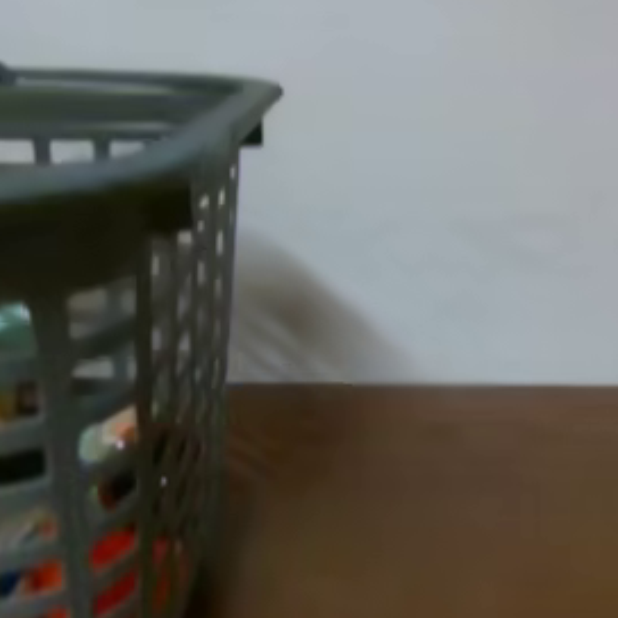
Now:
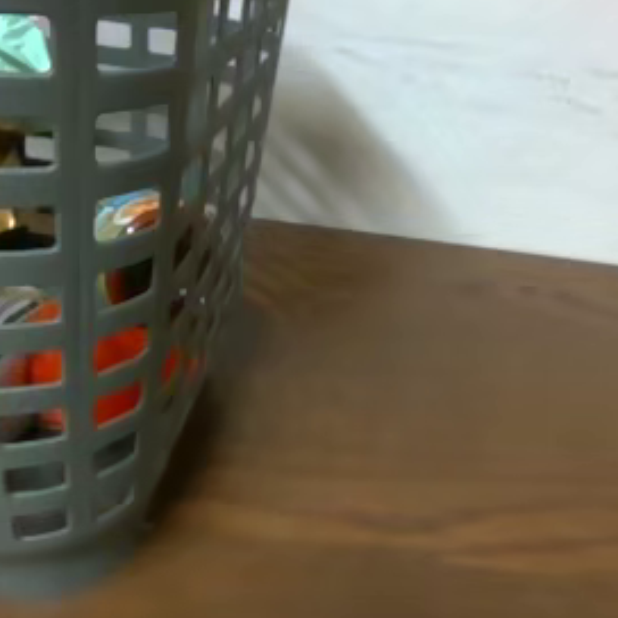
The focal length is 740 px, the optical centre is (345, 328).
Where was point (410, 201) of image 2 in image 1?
[374, 351]
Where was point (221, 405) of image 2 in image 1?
[216, 587]
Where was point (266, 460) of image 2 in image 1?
out of view
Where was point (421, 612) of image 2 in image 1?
out of view
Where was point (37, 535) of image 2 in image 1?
out of view
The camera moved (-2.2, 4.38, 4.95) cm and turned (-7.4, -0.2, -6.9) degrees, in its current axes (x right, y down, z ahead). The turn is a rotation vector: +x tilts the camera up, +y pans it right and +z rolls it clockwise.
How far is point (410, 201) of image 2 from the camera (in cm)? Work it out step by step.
Match in image 1: (374, 351)
Lens distortion: small
Without the rotation = (374, 351) rotated by (7.4, 0.2, 6.9) degrees = (379, 259)
Shift in y = 259 - 201 = 58 px
Pixels from centre = 259 - 328 = -69 px
Depth = (focal length * move down - pixels from centre * move ahead) / shift = (740 * 4.38 - (-69) * 4.95) / 58 = (3241.2 - (-341.55)) / 58 = 3582.75 / 58 = 61.8 cm
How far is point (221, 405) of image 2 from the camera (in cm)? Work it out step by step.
Match in image 1: (216, 587)
Lens distortion: small
Without the rotation = (216, 587) rotated by (7.4, 0.2, 6.9) degrees = (200, 468)
Shift in y = 468 - 405 = 63 px
Pixels from centre = 468 - 328 = 140 px
Depth = (focal length * move down - pixels from centre * move ahead) / shift = (740 * 4.38 - 140 * 4.95) / 63 = (3241.2 - 693) / 63 = 2548.2 / 63 = 40.4 cm
